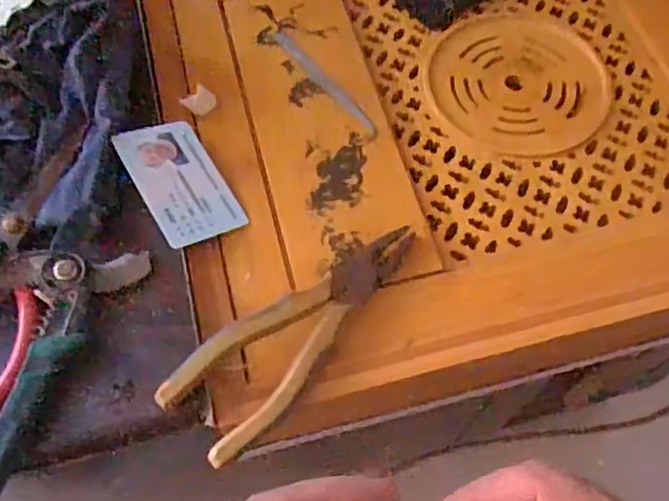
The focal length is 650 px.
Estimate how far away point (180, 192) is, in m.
0.410
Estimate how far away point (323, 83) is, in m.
0.463
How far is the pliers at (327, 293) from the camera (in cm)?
36.6
